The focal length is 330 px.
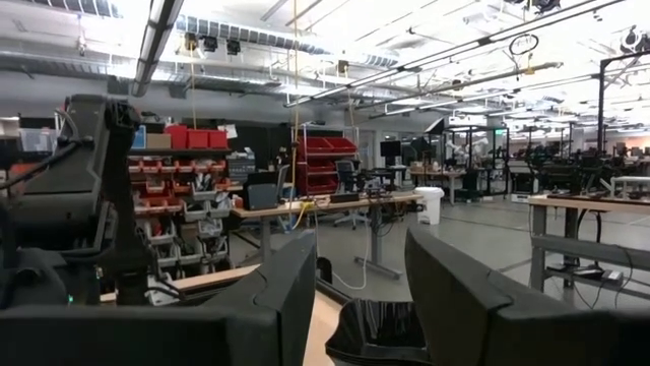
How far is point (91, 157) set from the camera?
1.181 ft

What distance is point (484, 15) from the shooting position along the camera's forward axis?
387.8cm

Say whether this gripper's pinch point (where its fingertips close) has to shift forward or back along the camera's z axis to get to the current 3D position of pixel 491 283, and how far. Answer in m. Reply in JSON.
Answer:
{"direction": "back", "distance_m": 0.043}

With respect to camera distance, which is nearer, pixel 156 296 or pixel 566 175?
pixel 156 296

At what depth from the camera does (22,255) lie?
9.29 inches

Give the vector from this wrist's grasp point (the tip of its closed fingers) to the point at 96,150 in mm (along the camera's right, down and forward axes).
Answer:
(-274, -58, 263)

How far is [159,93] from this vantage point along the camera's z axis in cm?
488.9

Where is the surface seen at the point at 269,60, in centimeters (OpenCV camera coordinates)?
(-85.0, -185.8, 487.6)

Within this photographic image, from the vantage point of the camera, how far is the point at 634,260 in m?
1.99

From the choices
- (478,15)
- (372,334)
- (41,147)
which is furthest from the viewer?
(478,15)

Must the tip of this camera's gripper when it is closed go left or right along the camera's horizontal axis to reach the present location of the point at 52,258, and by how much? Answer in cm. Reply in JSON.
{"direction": "left", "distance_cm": 23.5}

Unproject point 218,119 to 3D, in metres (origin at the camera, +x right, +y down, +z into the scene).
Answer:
(-1.706, -1.039, 5.176)

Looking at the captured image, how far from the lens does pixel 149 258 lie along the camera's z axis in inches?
24.94

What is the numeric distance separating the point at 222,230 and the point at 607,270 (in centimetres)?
279.7

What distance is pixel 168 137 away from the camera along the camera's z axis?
2.15 metres

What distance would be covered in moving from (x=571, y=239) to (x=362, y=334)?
267.0 cm

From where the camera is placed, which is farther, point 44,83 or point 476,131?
point 476,131

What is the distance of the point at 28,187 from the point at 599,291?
10.695 feet

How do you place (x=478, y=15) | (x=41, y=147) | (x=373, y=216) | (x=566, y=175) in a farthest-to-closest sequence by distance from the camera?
(x=478, y=15) > (x=373, y=216) > (x=566, y=175) > (x=41, y=147)

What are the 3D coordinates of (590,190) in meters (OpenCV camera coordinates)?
(2.054, 0.043, 2.521)

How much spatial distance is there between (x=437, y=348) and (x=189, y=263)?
240.7cm

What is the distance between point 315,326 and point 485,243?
4.01m

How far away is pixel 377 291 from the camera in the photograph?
2.85 meters

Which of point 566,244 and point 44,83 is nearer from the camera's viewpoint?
point 566,244

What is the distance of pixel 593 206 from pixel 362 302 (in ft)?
8.32

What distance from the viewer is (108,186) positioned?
53.0cm

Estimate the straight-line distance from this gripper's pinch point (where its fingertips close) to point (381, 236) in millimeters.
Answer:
3426
